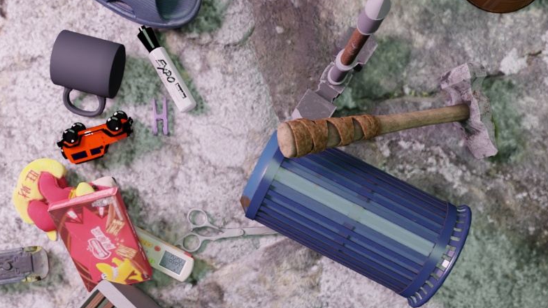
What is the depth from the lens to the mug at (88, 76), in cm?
83.4
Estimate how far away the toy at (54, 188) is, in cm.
83.2
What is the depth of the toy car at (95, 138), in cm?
83.4
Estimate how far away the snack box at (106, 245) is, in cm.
81.2
